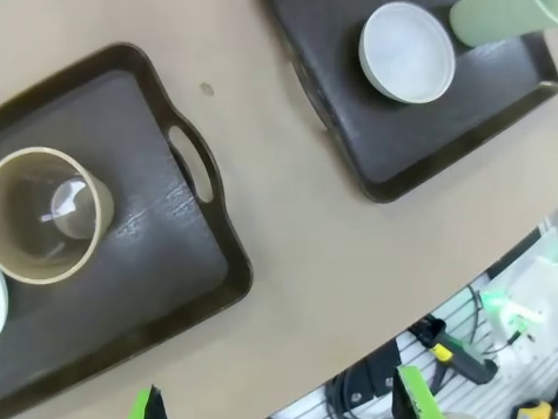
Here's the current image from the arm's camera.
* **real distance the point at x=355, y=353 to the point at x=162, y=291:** 0.253 m.
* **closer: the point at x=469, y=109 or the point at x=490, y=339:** The point at x=469, y=109.
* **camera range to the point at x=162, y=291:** 0.424 m.
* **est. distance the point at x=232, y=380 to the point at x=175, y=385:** 0.065 m.
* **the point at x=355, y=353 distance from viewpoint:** 0.511 m.
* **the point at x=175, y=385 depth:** 0.437 m.
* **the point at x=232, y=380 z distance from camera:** 0.458 m.
